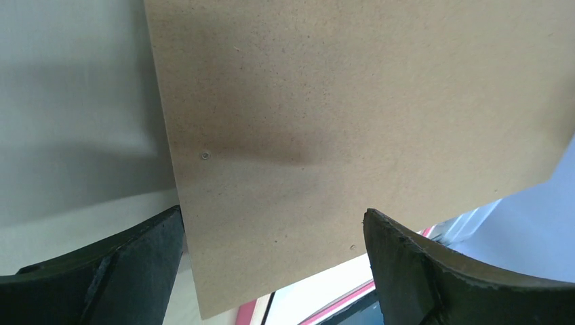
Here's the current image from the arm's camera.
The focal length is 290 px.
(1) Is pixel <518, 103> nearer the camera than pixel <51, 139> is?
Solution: no
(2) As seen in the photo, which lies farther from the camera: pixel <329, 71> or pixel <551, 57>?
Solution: I think pixel <551, 57>.
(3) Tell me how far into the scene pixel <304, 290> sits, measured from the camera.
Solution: Looks like 32.6 cm.
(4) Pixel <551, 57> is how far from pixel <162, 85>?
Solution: Around 29.1 cm.
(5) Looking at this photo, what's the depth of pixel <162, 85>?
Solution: That's 10.7 cm.
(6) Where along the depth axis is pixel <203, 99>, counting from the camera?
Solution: Looks like 11.6 cm.
